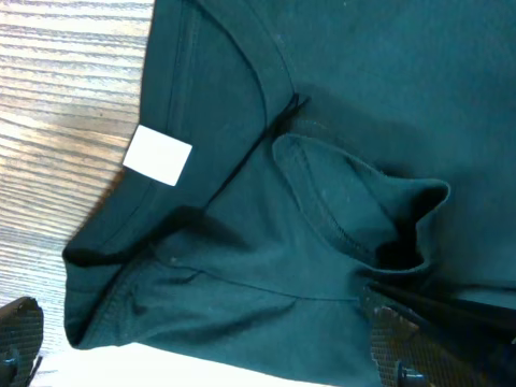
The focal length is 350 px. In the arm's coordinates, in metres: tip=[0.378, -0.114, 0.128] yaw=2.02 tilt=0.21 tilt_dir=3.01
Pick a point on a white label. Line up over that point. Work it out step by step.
White label: pixel (157, 155)
Where the gripper would land: (184, 188)
Gap right in the image: about -0.016 m
Gap up in the image: about 0.021 m
Image right, in the arm's axes = (cos(yaw), sin(yaw)) = (cos(2.02), sin(2.02)) = (-0.434, 0.901)
Image up, in the arm's axes = (-sin(yaw), cos(yaw)) = (-0.901, -0.434)
Move = gap right * image right + gap up * image up = -0.016 * (-0.434, 0.901) + 0.021 * (-0.901, -0.434) = (-0.012, -0.024) m
Target = tip + move = (0.378, -0.114) + (-0.012, -0.024) = (0.366, -0.138) m
Distance to move = sqrt((-0.012)^2 + (-0.024)^2) = 0.027 m
Lined up before moving (within 0.02 m)? 0.027 >= 0.02, so no
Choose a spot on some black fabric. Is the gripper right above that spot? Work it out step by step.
Black fabric: pixel (388, 188)
Where the gripper would land: (184, 188)
Gap right in the image: about 0.139 m
Gap up in the image: about -0.002 m
Image right, in the arm's axes = (cos(yaw), sin(yaw)) = (cos(2.02), sin(2.02)) = (-0.434, 0.901)
Image up, in the arm's axes = (-sin(yaw), cos(yaw)) = (-0.901, -0.434)
Move = gap right * image right + gap up * image up = 0.139 * (-0.434, 0.901) + (-0.002) * (-0.901, -0.434) = (-0.059, 0.126) m
Target = tip + move = (0.378, -0.114) + (-0.059, 0.126) = (0.319, 0.012) m
Distance to move = sqrt((-0.059)^2 + 0.126^2) = 0.139 m
Lined up (within 0.02 m)? 0.139 >= 0.02, so no
